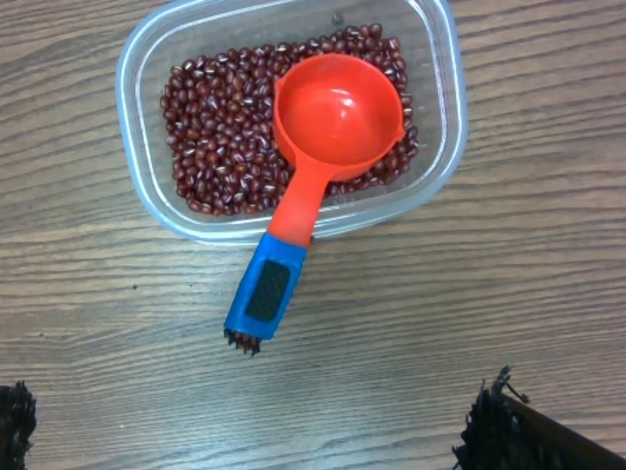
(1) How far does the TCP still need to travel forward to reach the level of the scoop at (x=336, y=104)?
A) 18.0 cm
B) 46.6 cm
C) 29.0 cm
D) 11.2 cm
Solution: A
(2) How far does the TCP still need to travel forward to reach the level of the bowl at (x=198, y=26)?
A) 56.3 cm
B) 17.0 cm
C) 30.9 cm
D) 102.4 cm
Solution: B
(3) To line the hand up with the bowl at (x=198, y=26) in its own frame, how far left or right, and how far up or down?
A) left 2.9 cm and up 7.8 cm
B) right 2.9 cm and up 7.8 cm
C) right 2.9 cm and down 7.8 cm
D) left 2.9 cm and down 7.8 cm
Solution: A
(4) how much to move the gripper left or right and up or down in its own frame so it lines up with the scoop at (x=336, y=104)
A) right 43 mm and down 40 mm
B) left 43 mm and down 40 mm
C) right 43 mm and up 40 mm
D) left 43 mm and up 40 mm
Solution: C
